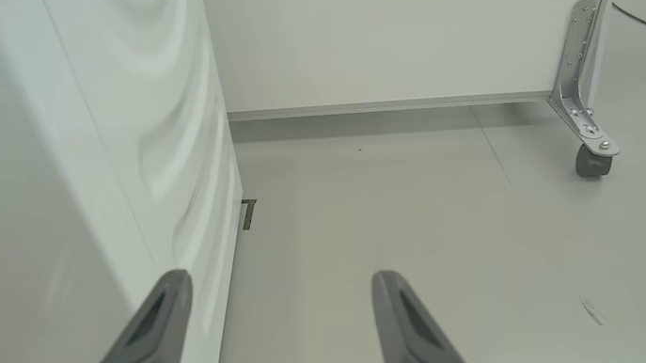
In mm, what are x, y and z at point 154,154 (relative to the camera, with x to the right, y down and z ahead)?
(-131, -22, 355)

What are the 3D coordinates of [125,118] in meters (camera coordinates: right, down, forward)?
(-0.133, -0.043, 0.305)

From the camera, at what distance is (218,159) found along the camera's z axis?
0.587m

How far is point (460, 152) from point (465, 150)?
0.038ft

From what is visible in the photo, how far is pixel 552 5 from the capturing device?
0.765 metres

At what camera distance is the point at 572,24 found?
2.568ft

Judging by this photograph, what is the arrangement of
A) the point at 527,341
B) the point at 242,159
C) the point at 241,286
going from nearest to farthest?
the point at 527,341
the point at 241,286
the point at 242,159

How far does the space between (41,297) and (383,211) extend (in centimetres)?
52.8

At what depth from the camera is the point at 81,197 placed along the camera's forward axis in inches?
9.43

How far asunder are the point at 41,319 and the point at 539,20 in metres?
0.792

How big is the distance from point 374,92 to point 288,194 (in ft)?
0.788

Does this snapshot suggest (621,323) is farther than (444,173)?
No

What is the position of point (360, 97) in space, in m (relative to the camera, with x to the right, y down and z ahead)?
(0.066, -0.146, 0.851)

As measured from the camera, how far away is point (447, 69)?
0.823 meters

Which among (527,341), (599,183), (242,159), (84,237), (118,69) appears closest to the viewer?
(84,237)

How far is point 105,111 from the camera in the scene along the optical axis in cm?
27.7

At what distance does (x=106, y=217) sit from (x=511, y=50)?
2.392 feet

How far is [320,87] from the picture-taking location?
0.836 metres

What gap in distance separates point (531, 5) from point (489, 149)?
0.227 meters

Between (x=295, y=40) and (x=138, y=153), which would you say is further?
(x=295, y=40)

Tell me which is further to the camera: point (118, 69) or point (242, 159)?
point (242, 159)

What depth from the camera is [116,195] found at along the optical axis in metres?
0.280

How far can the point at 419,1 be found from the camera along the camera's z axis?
29.62 inches
